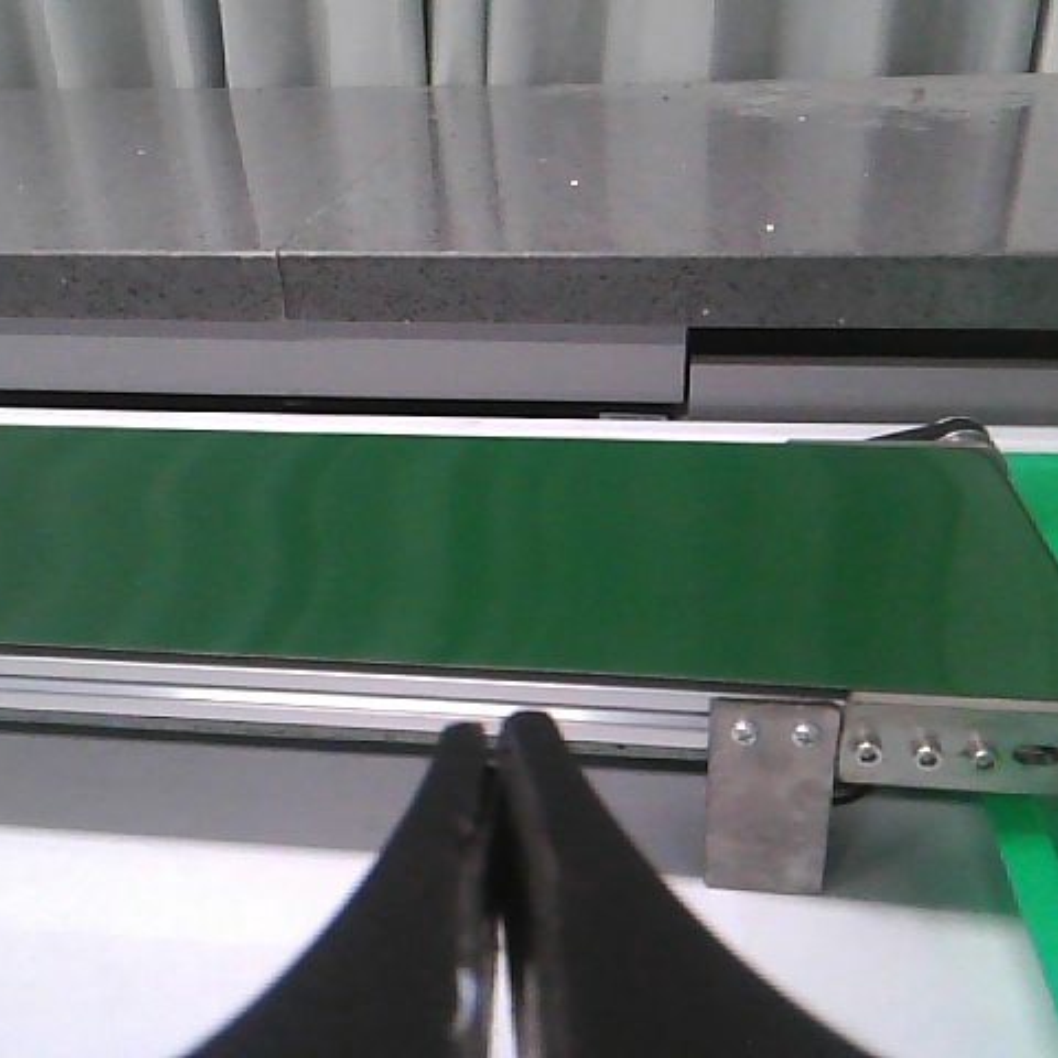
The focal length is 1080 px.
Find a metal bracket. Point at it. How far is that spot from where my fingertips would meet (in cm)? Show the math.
Where the fingertips would meet: pixel (514, 801), depth ~ 11.7 cm
Metal bracket: pixel (770, 748), depth ~ 29.0 cm
Ahead = object depth - fingertip depth = 29.0 - 11.7 = 17.3 cm
Right of the fingertips ~ 7.3 cm
Down from the fingertips ~ 3.3 cm
Total distance = sqrt(ahead**2 + right**2 + down**2) = sqrt(17.3**2 + 7.3**2 + 3.3**2) = 19.1 cm
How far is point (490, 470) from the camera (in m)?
0.403
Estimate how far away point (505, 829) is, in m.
0.089
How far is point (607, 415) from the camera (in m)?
0.619
